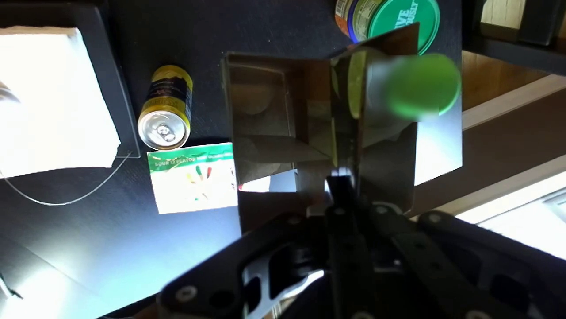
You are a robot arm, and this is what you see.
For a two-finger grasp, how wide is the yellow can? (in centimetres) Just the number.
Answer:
5.5
